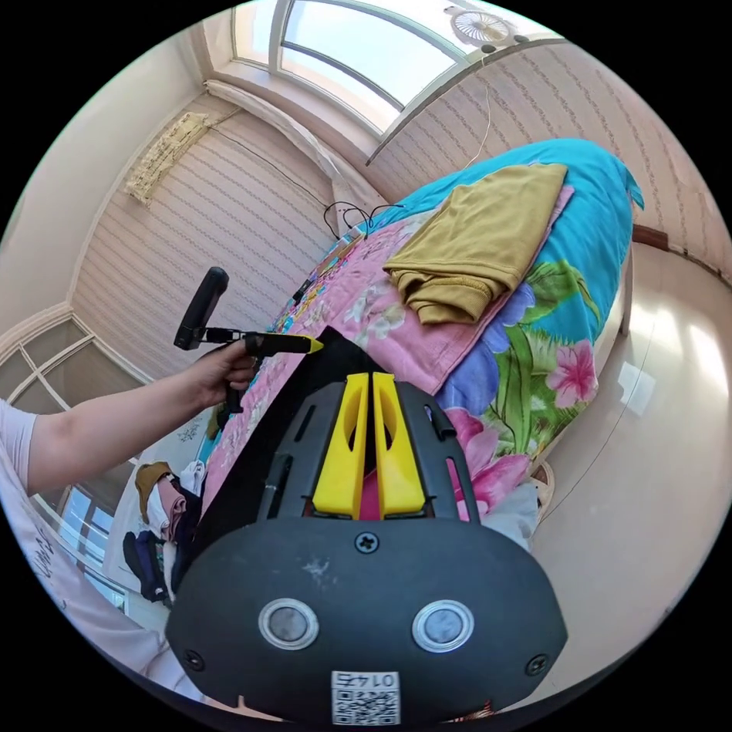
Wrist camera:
Of the pair the surface at [285, 550] and the surface at [360, 332], the one farther out is the surface at [360, 332].
Relative to the camera, the surface at [473, 533] sits at a depth of 4.3 centimeters.
The camera is separated from the surface at [305, 543] by 4.4 centimeters.
Looking through the camera, the surface at [403, 540] is about 4.5 centimeters away.
